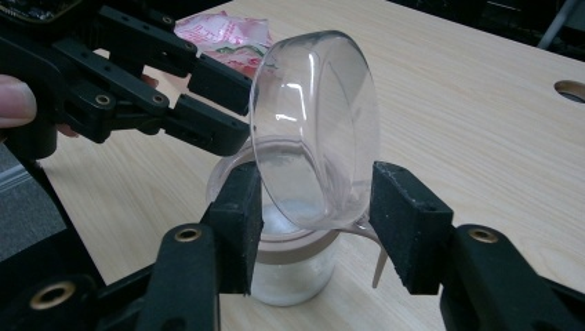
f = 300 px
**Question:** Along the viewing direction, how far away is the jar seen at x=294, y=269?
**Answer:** 16.8 cm

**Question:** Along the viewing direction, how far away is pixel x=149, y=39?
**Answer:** 15.7 cm

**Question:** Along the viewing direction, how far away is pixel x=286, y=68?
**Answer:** 9.6 cm

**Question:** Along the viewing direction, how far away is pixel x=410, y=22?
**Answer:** 50.1 cm

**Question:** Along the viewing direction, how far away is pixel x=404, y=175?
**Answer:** 8.7 cm

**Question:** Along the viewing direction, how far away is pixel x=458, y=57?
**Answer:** 42.6 cm

